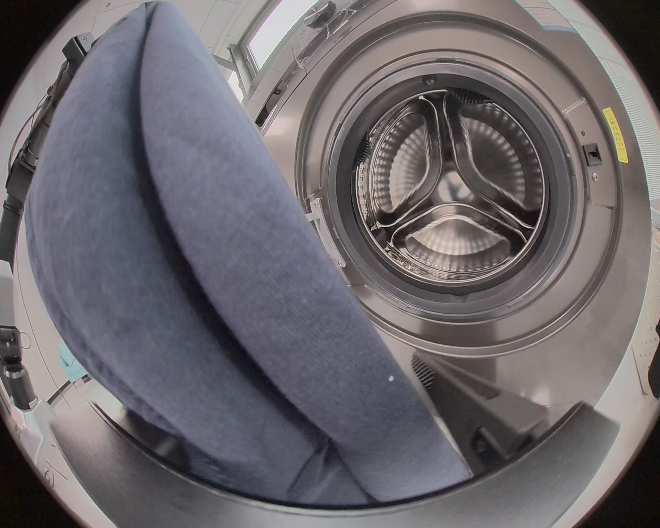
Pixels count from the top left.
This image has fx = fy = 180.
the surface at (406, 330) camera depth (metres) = 0.273
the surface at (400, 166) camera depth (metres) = 0.441
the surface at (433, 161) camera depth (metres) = 0.366
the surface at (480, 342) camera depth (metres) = 0.189
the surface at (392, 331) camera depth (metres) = 0.289
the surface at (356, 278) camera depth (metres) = 0.309
